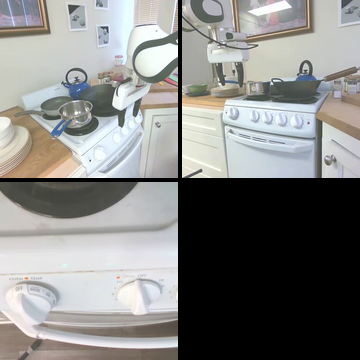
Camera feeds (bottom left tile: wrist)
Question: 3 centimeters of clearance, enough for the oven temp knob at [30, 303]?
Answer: No

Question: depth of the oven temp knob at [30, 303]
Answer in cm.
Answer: 29.1 centimeters

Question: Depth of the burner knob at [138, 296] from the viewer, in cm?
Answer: 28.4 centimeters

